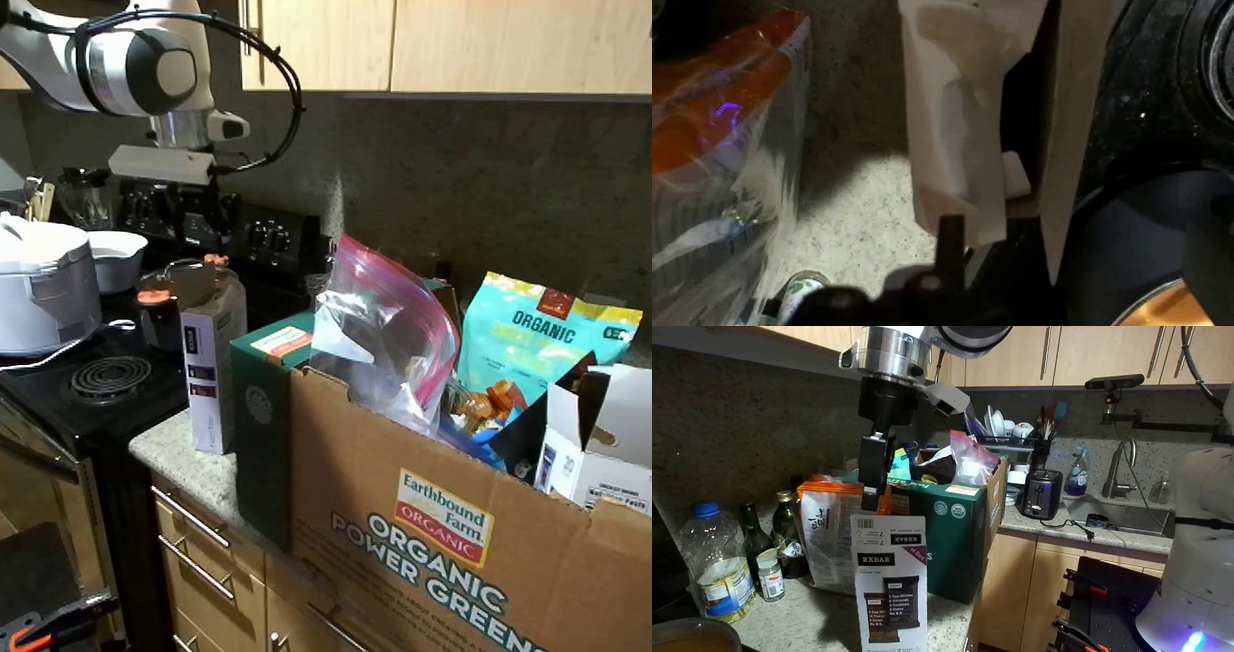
(1) In this picture, how far from the camera is the spot at pixel (1200,88)?
Solution: 464 millimetres
(2) In this picture, how far from the camera is the spot at pixel (1148,211)?
Solution: 456 millimetres
(3) In this picture, how far from the camera is the spot at pixel (832,276)?
Solution: 639 millimetres
(4) In this picture, how far from the camera is the spot at pixel (930,199)?
Solution: 238 millimetres
(5) In this picture, how far from the camera is the spot at pixel (1137,303)?
Solution: 385 millimetres
(6) In this picture, how far from the camera is the spot at pixel (900,216)?
Solution: 591 millimetres
(7) How far is the spot at pixel (1032,9) from me, looking through this camera?
Solution: 208 millimetres
(8) If you measured straight from the spot at pixel (1137,303) to the spot at pixel (832,276) with a ruler, what would you get?
Solution: 368 millimetres
